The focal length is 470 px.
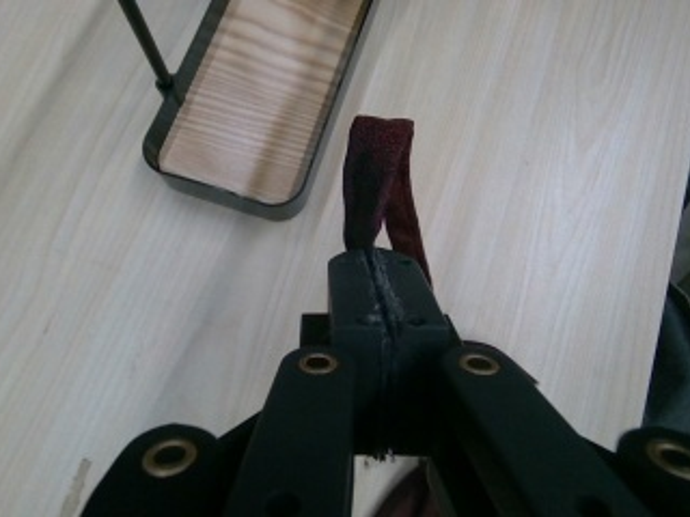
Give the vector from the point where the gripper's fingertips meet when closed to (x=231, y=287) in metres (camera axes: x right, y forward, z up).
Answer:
(-0.073, 0.165, -0.010)

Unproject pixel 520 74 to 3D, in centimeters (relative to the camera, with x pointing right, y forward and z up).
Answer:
(11.9, 32.1, 12.5)

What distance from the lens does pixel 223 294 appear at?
0.910 ft

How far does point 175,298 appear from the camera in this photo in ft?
0.904

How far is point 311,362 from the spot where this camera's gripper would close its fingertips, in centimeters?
4.1

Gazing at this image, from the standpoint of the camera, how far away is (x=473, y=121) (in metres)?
0.311

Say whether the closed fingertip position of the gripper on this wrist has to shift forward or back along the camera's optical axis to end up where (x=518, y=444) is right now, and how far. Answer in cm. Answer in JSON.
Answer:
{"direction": "back", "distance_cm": 5.7}

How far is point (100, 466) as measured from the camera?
0.253m

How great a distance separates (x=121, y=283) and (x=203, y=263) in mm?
50

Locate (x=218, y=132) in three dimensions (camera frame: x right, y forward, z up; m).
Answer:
(-0.080, 0.292, 0.079)

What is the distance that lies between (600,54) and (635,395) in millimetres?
226

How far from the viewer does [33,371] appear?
0.263 m

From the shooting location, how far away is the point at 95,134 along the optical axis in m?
0.299

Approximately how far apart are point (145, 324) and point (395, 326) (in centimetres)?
22.7

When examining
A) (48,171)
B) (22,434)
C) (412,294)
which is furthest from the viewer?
(48,171)

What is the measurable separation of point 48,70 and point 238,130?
0.143 metres

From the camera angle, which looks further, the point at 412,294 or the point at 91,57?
the point at 91,57

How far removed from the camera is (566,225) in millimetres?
297

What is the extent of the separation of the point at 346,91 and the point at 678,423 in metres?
0.315

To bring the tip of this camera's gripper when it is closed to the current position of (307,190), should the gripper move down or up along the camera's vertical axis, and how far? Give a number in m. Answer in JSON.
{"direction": "up", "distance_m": 0.048}

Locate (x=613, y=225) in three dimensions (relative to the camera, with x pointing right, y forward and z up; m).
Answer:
(0.168, 0.298, 0.021)

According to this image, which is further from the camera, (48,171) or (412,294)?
(48,171)

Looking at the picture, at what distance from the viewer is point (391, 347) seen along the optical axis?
0.273 feet

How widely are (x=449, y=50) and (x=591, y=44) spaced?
0.326 feet

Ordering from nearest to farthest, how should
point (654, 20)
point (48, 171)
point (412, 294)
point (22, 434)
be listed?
1. point (412, 294)
2. point (22, 434)
3. point (48, 171)
4. point (654, 20)

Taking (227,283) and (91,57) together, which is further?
(91,57)

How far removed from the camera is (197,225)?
0.286m
